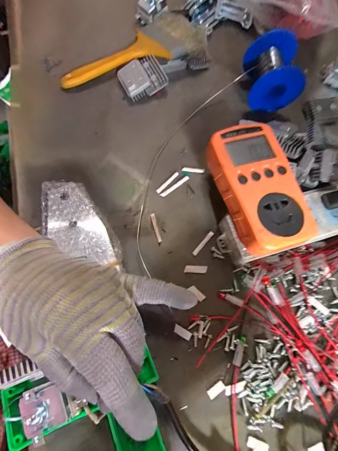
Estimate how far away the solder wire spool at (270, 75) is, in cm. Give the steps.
Opposite edges: (274, 29), (274, 112)
True span ≈ 10.7 cm
Apparent span = 112 − 29 = 83 px
Focal length ≈ 230 px
Depth = focal length × true span ÷ apparent span = 230 × 10.7 ÷ 83 = 29.7 cm
